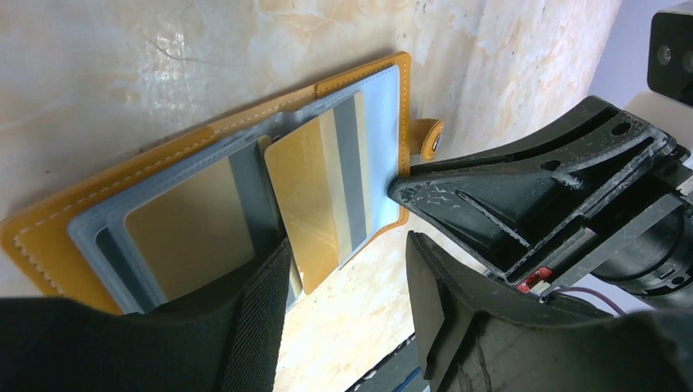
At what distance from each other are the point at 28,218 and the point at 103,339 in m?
0.069

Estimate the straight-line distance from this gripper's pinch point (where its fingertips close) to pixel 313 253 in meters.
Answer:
0.023

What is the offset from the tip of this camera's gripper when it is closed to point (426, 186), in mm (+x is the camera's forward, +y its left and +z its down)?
(42, -40, -24)

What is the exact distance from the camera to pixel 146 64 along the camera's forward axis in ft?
0.307

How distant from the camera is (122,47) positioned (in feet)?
0.289

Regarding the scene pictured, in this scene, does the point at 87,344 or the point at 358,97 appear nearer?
the point at 87,344

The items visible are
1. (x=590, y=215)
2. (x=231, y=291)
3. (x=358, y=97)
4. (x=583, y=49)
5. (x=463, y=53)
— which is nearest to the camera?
(x=231, y=291)

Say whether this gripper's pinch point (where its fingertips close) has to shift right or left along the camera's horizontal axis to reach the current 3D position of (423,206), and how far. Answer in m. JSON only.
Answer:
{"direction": "right", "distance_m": 0.040}

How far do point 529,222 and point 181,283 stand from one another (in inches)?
6.81

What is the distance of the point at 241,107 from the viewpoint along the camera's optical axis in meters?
0.119

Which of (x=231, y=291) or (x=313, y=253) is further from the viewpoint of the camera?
(x=313, y=253)

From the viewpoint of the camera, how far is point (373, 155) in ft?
0.572

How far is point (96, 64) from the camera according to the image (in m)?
0.086

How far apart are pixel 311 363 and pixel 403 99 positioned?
16.4 centimetres

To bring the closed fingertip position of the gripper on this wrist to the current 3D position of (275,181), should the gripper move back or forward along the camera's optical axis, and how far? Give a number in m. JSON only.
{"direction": "back", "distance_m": 0.020}

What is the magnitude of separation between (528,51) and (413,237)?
0.255 metres

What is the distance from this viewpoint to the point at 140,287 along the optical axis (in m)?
0.104

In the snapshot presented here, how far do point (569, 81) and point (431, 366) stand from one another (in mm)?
498

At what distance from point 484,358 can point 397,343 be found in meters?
0.275

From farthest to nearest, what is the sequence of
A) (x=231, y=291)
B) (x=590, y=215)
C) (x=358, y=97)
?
1. (x=590, y=215)
2. (x=358, y=97)
3. (x=231, y=291)

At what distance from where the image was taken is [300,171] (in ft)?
0.453

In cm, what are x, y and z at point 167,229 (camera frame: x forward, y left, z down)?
(10.4, 5.5, 1.0)

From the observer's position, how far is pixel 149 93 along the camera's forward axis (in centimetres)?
9.7

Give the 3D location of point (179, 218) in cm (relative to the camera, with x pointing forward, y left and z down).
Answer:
(10.6, 5.2, 0.7)

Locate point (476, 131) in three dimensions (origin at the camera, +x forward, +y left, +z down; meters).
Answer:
(0.283, -0.099, -0.052)

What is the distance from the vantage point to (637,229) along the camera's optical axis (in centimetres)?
16.4

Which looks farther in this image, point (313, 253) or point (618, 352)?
point (313, 253)
